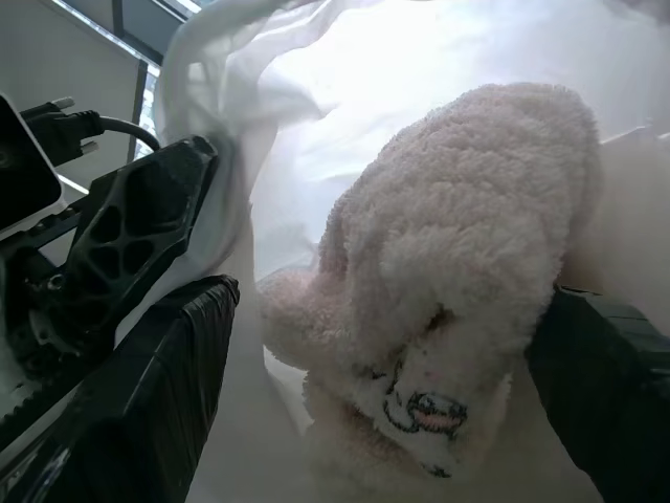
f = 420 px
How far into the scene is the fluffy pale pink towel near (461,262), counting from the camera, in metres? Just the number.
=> 0.070
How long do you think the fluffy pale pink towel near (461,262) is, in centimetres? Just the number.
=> 9.8
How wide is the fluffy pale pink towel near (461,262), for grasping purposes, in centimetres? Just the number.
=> 5.3
